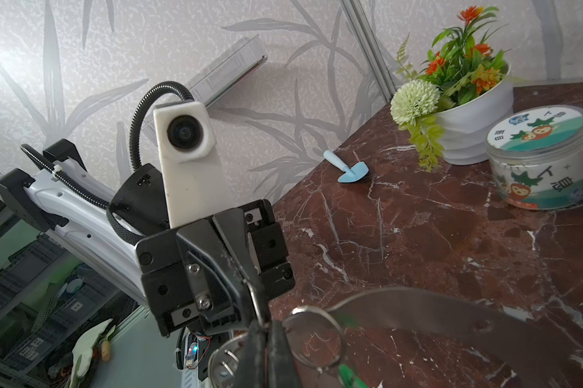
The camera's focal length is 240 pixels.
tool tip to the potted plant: 44 centimeters
